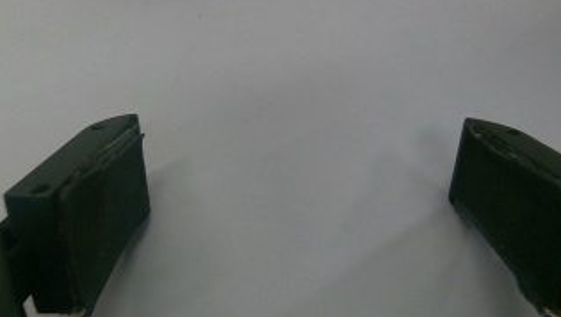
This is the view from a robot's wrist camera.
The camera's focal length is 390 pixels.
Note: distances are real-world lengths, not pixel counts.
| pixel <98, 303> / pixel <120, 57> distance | 3.2 inches |
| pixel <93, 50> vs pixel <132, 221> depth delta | 1.6 inches |
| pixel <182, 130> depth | 4.5 inches |
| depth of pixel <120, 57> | 5.1 inches |
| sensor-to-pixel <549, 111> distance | 4.9 inches |
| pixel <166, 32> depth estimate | 5.4 inches |
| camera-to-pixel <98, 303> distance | 3.5 inches |
